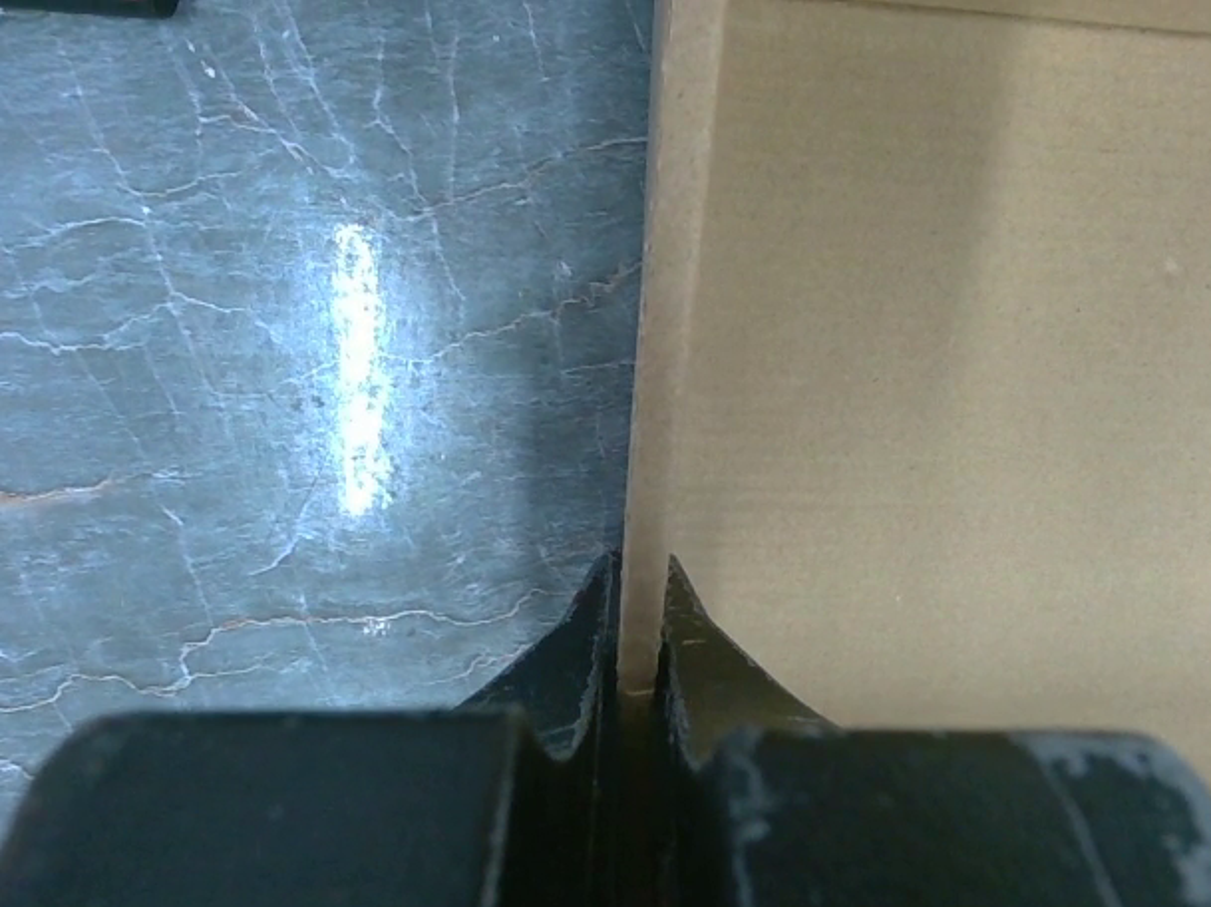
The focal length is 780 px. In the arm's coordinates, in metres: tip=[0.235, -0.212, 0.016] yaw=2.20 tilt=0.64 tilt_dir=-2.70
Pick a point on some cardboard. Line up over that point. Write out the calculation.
Cardboard: pixel (951, 426)
Going straight down, the gripper lands at: (635, 564)
Error right in the picture: about 0.062 m
Error up in the picture: about 0.027 m
Picture right, in the arm's axes = (cos(yaw), sin(yaw)) = (cos(2.20), sin(2.20)) = (-0.589, 0.808)
Picture up, in the arm's axes = (-sin(yaw), cos(yaw)) = (-0.808, -0.589)
Move = error right * picture right + error up * picture up = 0.062 * (-0.589, 0.808) + 0.027 * (-0.808, -0.589) = (-0.058, 0.034) m
Goal = tip + move = (0.235, -0.212) + (-0.058, 0.034) = (0.177, -0.178) m
Length of the move = sqrt((-0.058)^2 + 0.034^2) = 0.067 m
Lined up before moving (within 0.02 m)? 0.067 >= 0.02, so no
